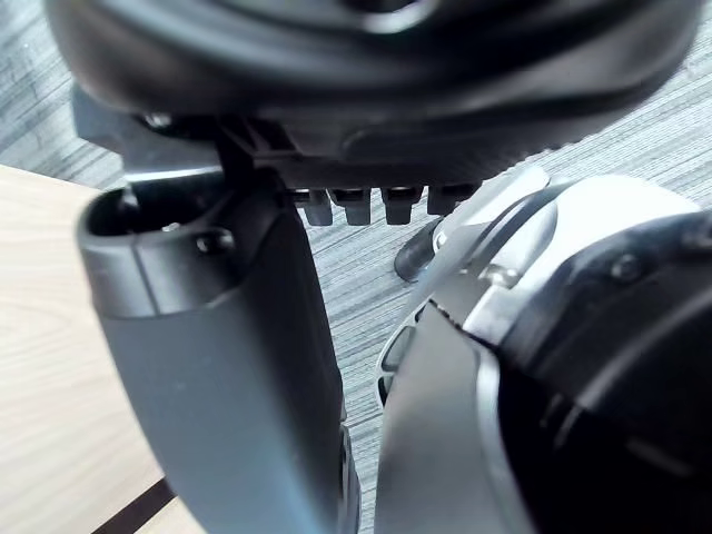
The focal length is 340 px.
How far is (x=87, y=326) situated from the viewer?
41.4 cm

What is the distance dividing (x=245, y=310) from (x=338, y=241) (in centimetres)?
55.2

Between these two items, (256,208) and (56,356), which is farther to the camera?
(56,356)

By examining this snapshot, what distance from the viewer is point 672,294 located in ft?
0.23

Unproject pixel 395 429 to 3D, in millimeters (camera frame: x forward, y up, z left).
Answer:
(93, -45, -9)

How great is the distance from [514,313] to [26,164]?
3.302 feet

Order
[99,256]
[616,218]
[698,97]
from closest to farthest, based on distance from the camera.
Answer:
[99,256] < [616,218] < [698,97]

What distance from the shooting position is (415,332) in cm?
12.5

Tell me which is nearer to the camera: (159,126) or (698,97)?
(159,126)

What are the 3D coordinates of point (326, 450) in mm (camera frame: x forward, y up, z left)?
(67, -36, 7)

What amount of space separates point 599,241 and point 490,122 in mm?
66

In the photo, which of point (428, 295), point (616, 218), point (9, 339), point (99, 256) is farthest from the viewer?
point (9, 339)

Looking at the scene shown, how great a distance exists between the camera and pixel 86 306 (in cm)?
42.3

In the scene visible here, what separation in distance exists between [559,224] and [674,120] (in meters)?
0.59

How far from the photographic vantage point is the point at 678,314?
0.07 m

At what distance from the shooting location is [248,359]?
0.05 metres

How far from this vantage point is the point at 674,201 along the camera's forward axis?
0.12 m

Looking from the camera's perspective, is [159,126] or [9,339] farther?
[9,339]

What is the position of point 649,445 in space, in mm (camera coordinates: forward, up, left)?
(61, -32, -53)

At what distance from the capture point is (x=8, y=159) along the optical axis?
715 millimetres

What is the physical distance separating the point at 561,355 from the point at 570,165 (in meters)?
0.56

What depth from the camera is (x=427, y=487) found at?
72mm

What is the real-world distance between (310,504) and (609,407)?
0.205 ft
